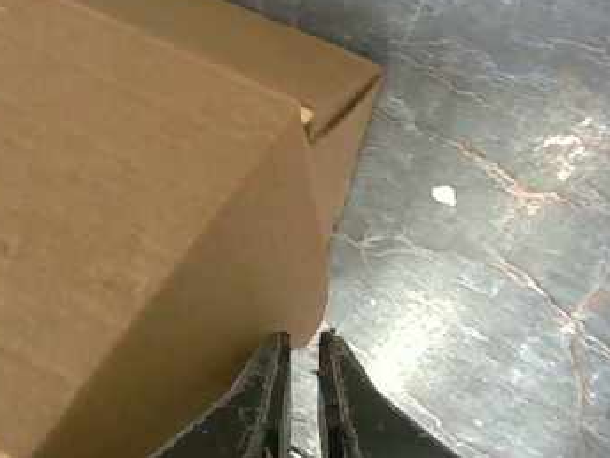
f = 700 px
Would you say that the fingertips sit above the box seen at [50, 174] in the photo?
No.
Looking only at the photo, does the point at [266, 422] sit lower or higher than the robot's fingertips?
Lower.
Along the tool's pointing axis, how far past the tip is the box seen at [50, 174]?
2.1 centimetres.
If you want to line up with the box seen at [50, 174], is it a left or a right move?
Left.
